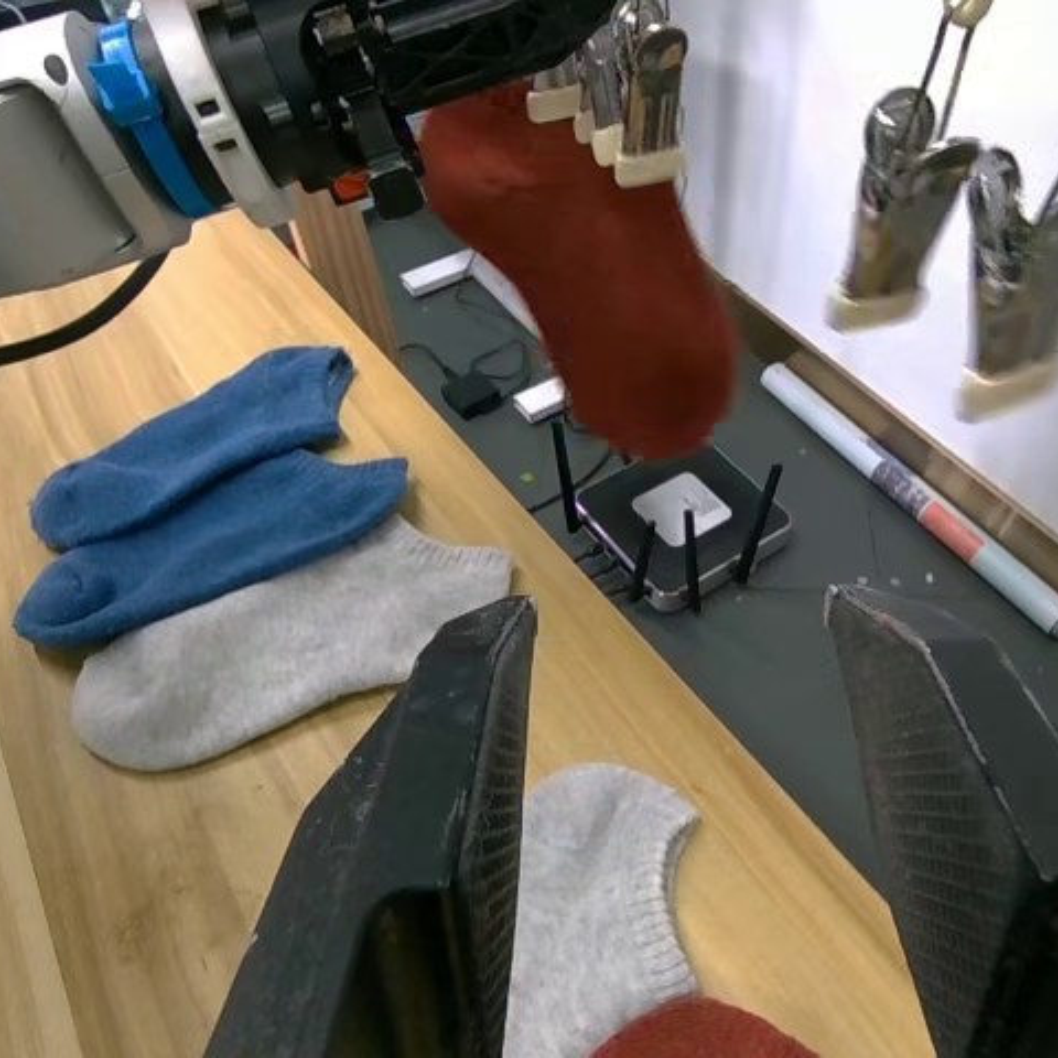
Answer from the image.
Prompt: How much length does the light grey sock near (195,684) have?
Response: 19.0 centimetres

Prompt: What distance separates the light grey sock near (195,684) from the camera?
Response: 34.8 centimetres

